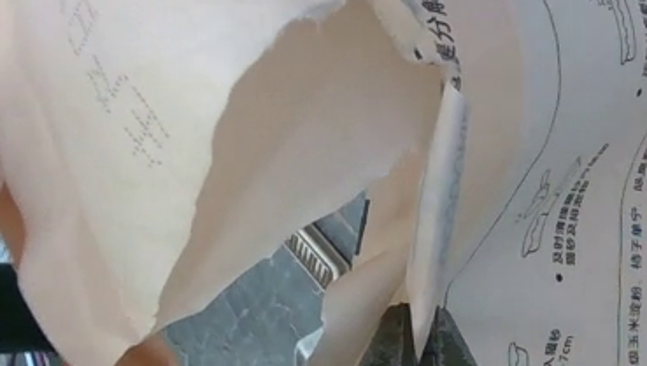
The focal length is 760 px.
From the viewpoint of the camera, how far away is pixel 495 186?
147mm

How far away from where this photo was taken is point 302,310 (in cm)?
41.7

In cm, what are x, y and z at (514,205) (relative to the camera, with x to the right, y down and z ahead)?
(4.0, 0.5, 15.5)

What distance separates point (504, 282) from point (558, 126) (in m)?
0.036

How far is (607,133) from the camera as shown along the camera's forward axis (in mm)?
173

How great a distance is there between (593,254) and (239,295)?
1.005 feet

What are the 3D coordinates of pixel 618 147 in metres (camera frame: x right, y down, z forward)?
(0.072, -0.009, 0.178)

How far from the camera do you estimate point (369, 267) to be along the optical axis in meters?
0.139

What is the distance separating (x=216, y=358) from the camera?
0.463 meters

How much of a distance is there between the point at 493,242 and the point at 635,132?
5.6 centimetres

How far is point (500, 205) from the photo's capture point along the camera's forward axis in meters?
0.151

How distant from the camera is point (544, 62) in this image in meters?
0.153

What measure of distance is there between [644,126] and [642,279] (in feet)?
0.128

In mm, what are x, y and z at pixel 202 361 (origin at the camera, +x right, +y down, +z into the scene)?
(-73, 111, 473)

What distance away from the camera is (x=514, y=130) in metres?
0.147

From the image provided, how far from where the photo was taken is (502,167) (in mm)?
147
